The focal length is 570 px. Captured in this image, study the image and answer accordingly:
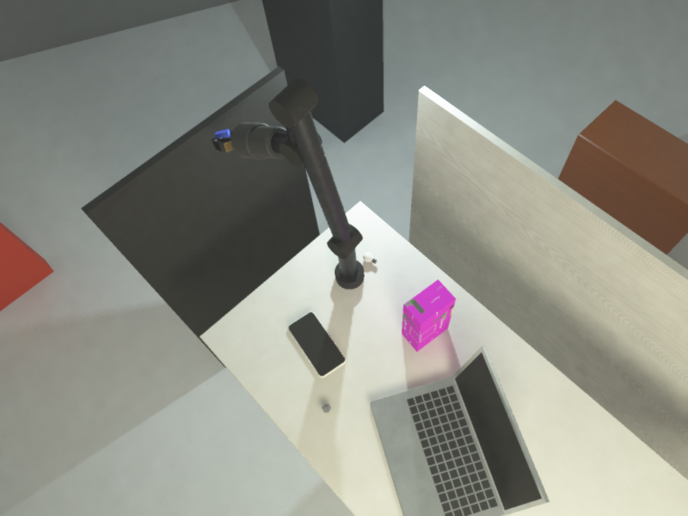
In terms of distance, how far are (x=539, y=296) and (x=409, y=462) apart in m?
0.670

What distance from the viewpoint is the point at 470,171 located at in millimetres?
1475

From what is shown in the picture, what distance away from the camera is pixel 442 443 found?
49.04 inches

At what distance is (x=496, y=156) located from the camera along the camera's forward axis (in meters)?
1.346

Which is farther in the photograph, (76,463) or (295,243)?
(76,463)

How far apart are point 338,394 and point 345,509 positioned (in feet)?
3.044

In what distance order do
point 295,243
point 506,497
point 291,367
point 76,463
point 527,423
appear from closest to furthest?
point 506,497 → point 527,423 → point 291,367 → point 295,243 → point 76,463

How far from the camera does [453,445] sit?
1240 millimetres

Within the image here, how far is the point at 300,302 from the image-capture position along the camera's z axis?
1.435 metres

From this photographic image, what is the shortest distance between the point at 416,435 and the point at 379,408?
101 millimetres

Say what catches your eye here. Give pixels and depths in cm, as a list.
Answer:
- phone [316,344]: 137.2 cm
- laptop [457,446]: 124.0 cm
- box [427,315]: 119.7 cm

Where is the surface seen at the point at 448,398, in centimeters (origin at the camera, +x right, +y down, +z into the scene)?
(23.7, 31.9, 128.7)

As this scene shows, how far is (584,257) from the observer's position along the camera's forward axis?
1348 mm

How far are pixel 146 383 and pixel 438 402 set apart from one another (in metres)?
1.449

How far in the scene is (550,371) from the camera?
1313 millimetres

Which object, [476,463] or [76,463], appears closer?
[476,463]

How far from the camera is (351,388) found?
52.23 inches

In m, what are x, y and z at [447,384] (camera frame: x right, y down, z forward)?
(0.238, 0.291, 1.303)
